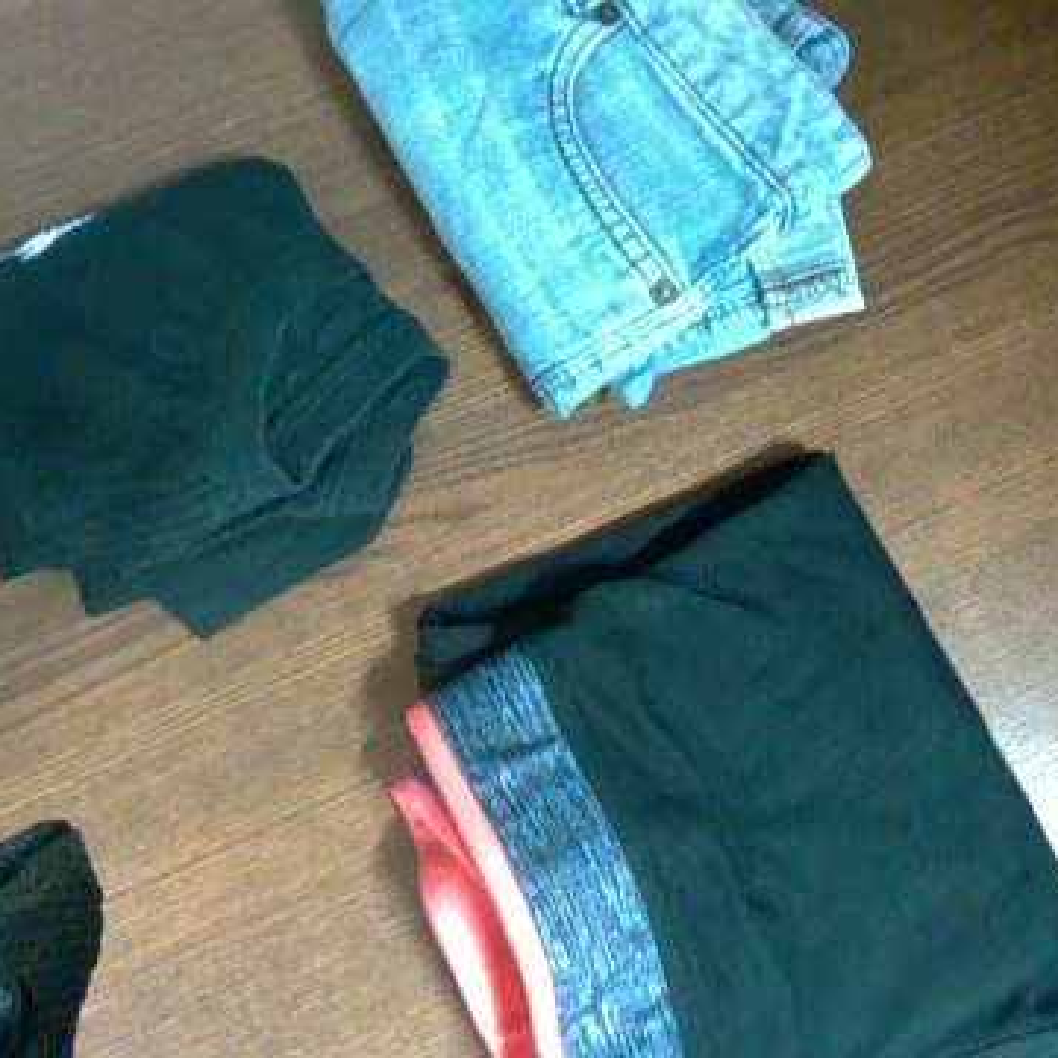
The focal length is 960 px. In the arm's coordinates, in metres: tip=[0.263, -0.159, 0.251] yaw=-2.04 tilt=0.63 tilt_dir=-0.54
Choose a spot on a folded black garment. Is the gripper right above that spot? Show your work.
Folded black garment: pixel (174, 371)
Going straight down, the gripper lands at: (514, 764)
Error right in the picture ≈ -0.122 m
Error up in the picture ≈ 0.134 m
Picture right, in the arm's axes = (cos(yaw), sin(yaw)) = (cos(-2.04), sin(-2.04)) = (-0.452, -0.892)
Picture up, in the arm's axes = (-sin(yaw), cos(yaw)) = (0.892, -0.452)
Move = error right × picture right + error up × picture up = -0.122 × (-0.452, -0.892) + 0.134 × (0.892, -0.452) = (0.175, 0.048) m
Target = tip + move = (0.263, -0.159) + (0.175, 0.048) = (0.438, -0.111) m
Distance to move = √(0.175² + 0.048²) = 0.181 m
Lined up (within 0.02 m)? 0.181 ≥ 0.02, so no
